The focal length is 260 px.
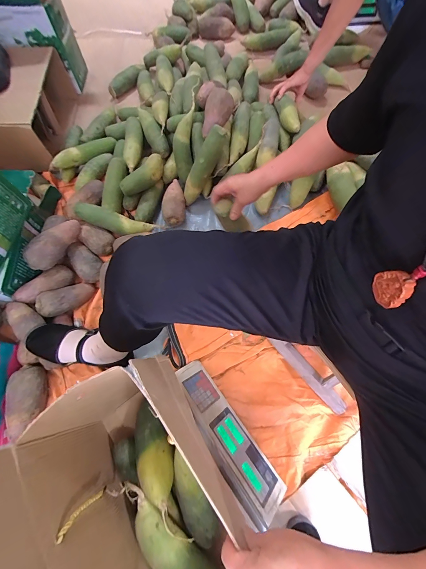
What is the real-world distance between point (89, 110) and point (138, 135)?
1.223 ft

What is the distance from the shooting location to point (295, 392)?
2.051 ft

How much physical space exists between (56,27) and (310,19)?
37.75 inches

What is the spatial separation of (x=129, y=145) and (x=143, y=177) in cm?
14.2

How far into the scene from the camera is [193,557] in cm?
39.1

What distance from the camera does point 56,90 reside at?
92.1 centimetres

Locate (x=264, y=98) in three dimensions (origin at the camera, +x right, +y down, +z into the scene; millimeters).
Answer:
(202, -736, 1030)

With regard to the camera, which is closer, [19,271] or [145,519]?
[145,519]

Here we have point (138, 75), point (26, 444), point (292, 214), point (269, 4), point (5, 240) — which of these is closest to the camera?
point (26, 444)

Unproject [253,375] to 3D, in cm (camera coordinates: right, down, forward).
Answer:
(10.1, 22.9, 65.3)

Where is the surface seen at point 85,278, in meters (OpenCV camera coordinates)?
(-0.348, -0.015, 0.710)

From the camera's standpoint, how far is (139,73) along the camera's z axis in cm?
102.8

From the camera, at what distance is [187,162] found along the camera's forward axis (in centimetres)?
79.9

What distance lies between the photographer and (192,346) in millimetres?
666

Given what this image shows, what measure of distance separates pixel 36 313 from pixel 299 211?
2.597 ft

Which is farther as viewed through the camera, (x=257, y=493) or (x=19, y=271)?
(x=19, y=271)

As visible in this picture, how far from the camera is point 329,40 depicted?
751mm

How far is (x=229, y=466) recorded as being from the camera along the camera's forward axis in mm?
518

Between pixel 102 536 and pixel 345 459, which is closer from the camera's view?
pixel 102 536

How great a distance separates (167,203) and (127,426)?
0.589 m

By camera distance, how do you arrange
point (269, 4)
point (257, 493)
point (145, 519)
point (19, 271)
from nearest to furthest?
point (145, 519), point (257, 493), point (19, 271), point (269, 4)

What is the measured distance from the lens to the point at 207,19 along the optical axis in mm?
1127

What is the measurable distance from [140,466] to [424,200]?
1.625 ft
